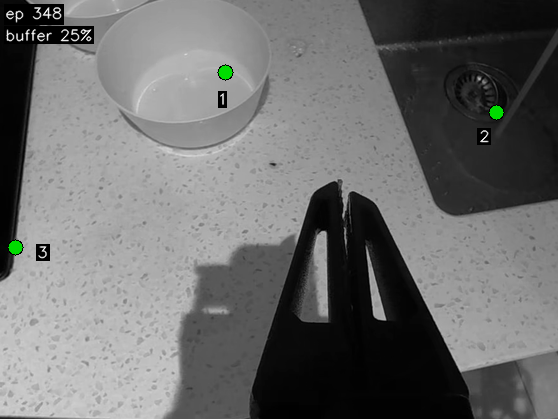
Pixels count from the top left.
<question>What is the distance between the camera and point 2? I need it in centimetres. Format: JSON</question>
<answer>{"answer_cm": 63.1}</answer>
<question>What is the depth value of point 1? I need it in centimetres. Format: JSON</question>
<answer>{"answer_cm": 34.5}</answer>
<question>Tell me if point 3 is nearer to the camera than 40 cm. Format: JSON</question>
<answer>{"answer": true}</answer>
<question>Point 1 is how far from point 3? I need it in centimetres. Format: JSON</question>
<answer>{"answer_cm": 19.9}</answer>
